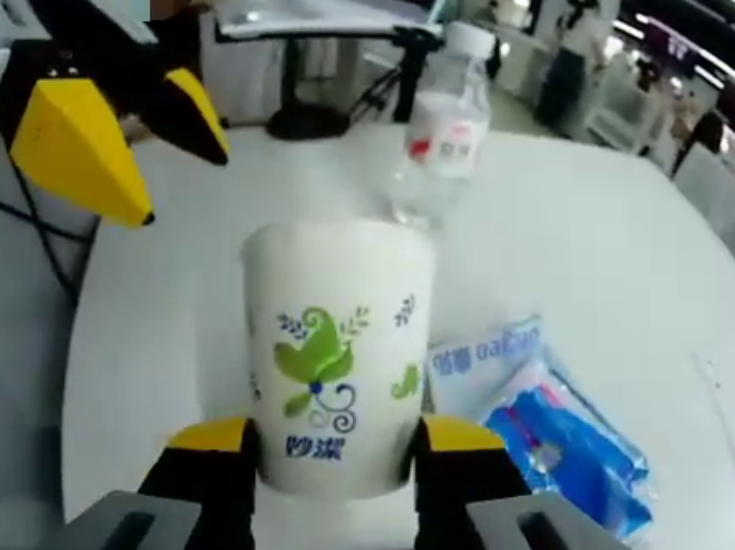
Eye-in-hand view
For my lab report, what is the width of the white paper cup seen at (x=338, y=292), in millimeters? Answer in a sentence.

The width across the white paper cup seen at (x=338, y=292) works out to 52 millimeters.

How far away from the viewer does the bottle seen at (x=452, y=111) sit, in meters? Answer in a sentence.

The z-distance from the camera to the bottle seen at (x=452, y=111) is 0.217 meters.

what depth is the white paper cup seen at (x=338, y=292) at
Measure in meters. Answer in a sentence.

The camera is separated from the white paper cup seen at (x=338, y=292) by 0.094 meters.

